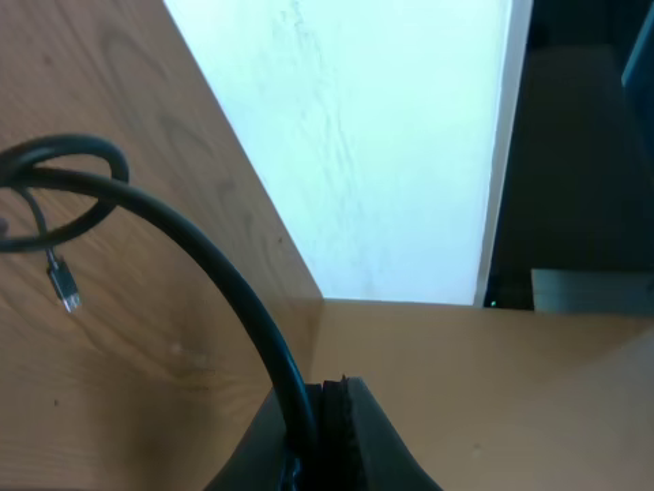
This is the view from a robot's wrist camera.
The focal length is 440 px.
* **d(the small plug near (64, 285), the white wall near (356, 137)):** 407mm
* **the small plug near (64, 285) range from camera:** 354mm
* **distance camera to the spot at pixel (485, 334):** 972mm
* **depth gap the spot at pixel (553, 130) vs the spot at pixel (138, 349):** 903mm
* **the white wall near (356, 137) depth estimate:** 615mm
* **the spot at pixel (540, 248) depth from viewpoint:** 1312mm
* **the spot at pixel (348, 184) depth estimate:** 707mm
